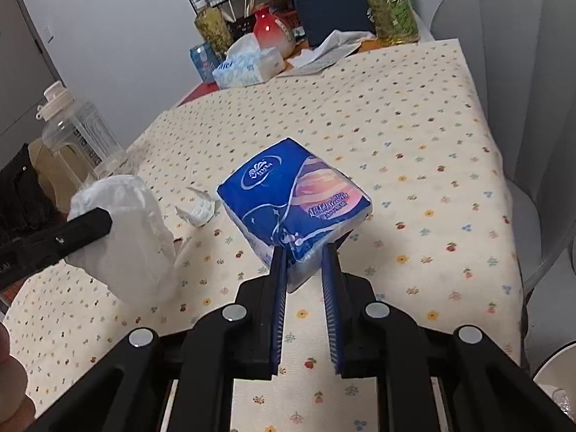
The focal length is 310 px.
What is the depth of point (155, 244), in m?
0.21
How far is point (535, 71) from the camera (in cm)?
42.4
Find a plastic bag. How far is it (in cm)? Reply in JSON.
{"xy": [132, 259], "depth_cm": 18.5}
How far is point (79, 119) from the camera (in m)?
0.40
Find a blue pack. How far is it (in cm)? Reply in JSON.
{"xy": [285, 198], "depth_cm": 13.8}
